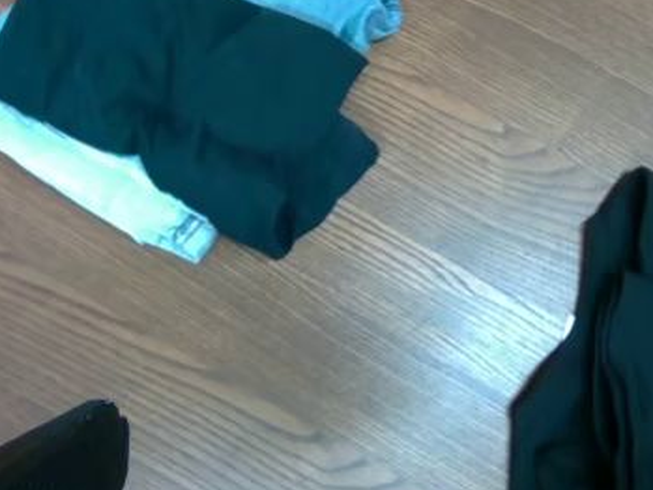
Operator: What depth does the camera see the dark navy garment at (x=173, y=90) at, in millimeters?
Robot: Roughly 456 mm from the viewpoint.
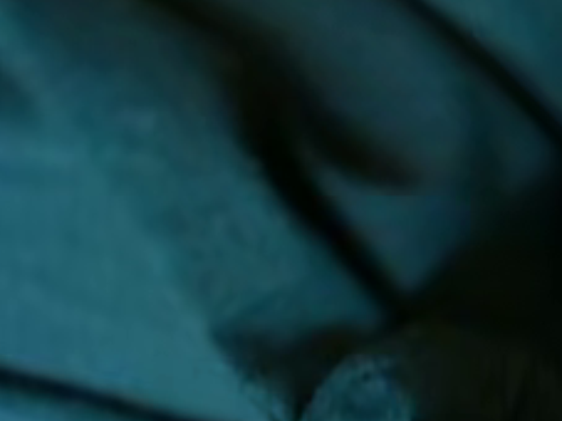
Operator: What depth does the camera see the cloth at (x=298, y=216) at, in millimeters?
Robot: Roughly 191 mm from the viewpoint.
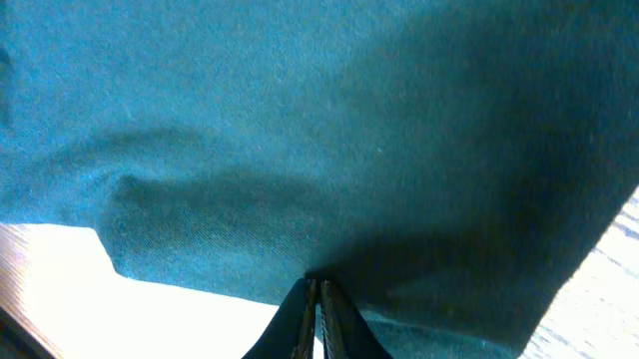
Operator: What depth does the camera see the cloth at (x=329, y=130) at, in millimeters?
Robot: Roughly 116 mm from the viewpoint.
